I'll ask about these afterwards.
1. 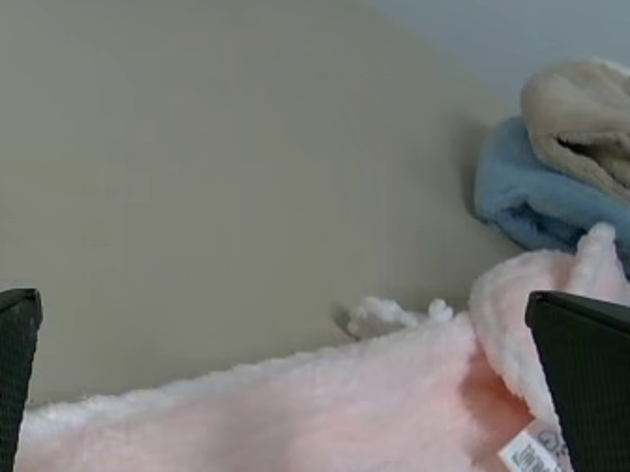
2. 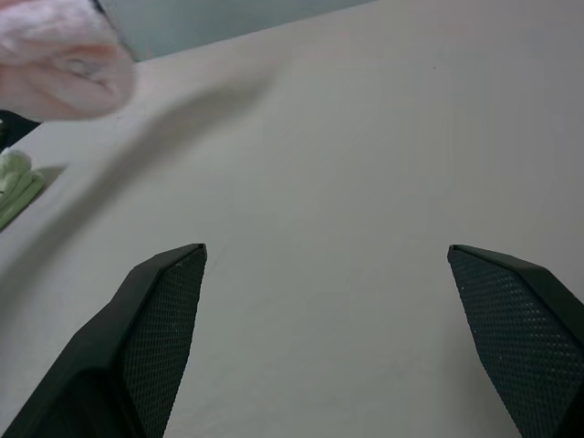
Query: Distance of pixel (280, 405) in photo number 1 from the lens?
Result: 18.7 centimeters.
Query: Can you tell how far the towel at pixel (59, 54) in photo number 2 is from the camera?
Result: 31.4 centimeters.
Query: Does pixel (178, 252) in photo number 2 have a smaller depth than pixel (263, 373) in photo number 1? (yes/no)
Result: Yes.
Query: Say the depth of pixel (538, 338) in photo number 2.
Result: 6.6 centimeters.
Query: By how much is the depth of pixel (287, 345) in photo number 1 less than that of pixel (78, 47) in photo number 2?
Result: 9.1 centimeters.
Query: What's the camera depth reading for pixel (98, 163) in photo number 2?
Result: 44.1 centimeters.
